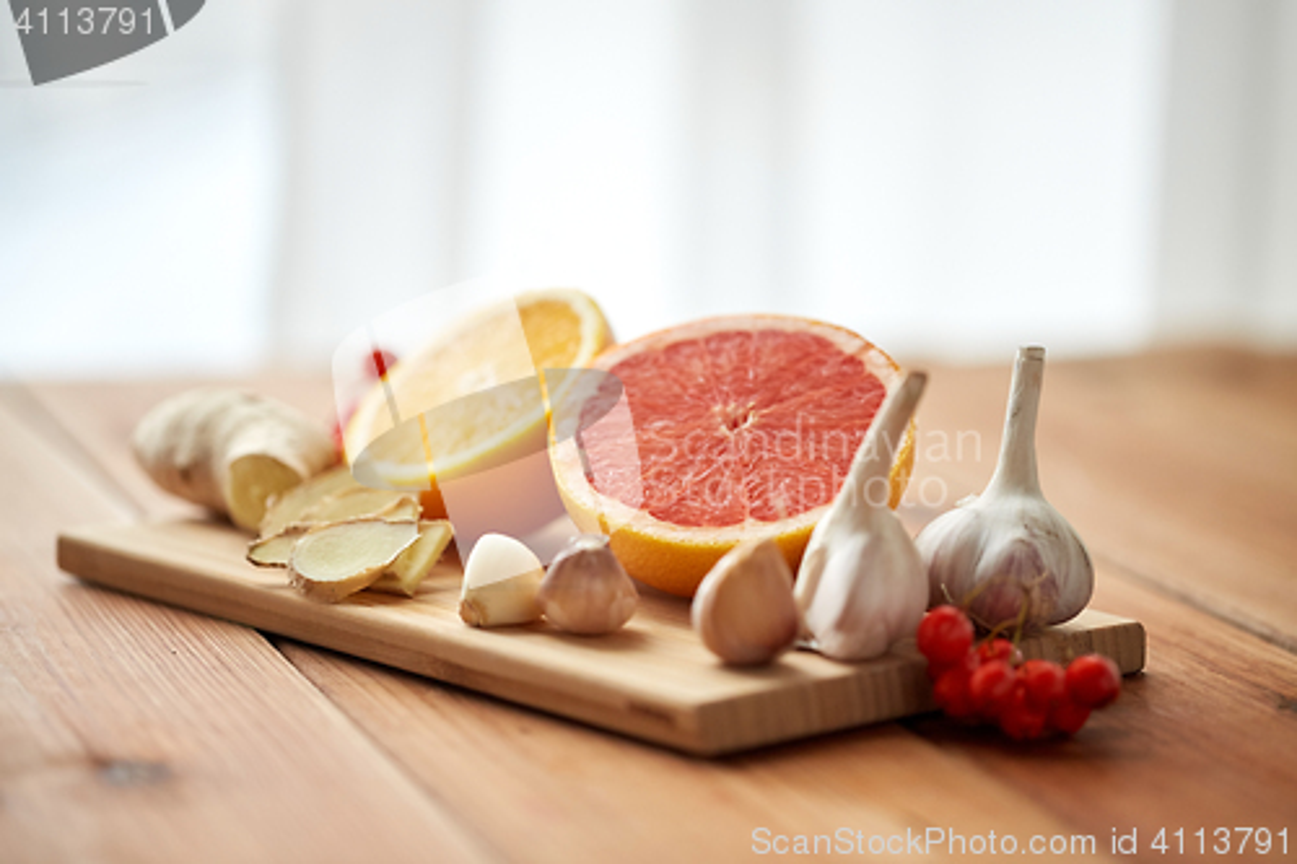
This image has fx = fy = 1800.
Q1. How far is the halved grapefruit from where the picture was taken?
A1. Roughly 0.519m.

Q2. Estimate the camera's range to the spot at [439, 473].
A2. Roughly 0.545m.

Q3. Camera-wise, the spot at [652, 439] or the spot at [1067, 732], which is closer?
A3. The spot at [1067, 732].

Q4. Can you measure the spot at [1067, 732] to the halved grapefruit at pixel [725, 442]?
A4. Roughly 0.139m.

